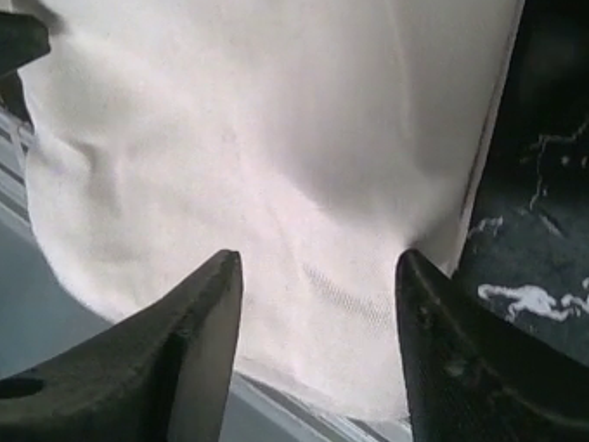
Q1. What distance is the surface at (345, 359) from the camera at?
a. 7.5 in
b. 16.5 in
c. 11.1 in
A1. a.

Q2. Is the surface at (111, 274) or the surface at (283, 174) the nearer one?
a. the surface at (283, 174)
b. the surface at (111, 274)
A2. a.

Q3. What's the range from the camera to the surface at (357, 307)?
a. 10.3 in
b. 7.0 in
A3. b.

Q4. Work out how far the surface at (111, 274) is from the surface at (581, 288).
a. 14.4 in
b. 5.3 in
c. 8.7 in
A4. b.

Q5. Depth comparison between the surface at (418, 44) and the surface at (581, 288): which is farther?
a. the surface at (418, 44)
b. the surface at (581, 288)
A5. b.

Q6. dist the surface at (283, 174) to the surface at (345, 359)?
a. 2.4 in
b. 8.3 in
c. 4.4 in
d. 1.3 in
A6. a.

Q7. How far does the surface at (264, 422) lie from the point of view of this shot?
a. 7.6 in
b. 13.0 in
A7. b.

